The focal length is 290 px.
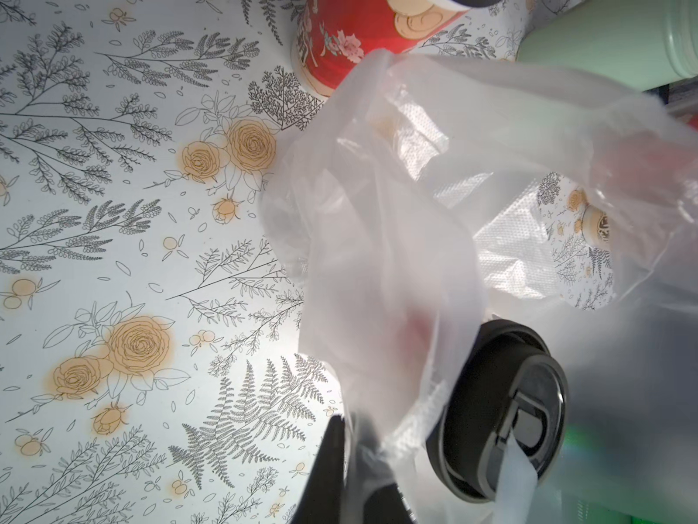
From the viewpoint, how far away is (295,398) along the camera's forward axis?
11.29 inches

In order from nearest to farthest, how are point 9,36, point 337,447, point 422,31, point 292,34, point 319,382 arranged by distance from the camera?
point 337,447
point 422,31
point 9,36
point 292,34
point 319,382

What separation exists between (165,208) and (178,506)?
9.31 inches

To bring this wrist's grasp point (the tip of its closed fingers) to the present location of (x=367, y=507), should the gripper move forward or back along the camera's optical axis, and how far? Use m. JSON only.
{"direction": "back", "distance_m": 0.034}

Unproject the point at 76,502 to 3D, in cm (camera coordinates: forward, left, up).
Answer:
(21.8, 20.6, -16.9)

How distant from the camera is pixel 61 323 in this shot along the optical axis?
0.666 feet

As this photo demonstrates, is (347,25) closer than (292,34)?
Yes

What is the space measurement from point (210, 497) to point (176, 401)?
94 millimetres

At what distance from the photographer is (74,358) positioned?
0.684 ft

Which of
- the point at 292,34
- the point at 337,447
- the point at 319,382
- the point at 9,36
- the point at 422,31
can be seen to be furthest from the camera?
the point at 319,382

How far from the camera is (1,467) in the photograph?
0.647ft

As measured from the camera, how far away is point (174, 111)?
8.59 inches

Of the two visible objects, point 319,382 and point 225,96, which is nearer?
point 225,96

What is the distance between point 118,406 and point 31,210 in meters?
0.143

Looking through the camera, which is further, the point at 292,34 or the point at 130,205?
the point at 292,34

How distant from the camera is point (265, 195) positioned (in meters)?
0.252

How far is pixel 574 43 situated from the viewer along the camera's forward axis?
1.020 ft

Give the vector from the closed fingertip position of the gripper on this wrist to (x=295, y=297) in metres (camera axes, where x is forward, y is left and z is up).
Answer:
(0.180, 0.049, 0.019)

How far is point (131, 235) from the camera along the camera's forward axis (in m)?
0.215

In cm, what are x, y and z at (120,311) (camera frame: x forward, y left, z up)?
(21.7, 17.1, -3.5)

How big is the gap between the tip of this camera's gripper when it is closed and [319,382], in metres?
0.213

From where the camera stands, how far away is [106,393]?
219 mm

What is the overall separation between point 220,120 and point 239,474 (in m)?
0.292

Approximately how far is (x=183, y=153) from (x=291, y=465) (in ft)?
0.935

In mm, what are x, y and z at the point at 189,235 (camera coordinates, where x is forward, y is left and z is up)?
(232, 127, 20)

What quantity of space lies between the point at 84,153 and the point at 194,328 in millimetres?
139

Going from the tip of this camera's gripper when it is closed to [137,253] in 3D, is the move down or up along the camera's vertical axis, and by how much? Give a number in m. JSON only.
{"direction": "up", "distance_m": 0.056}
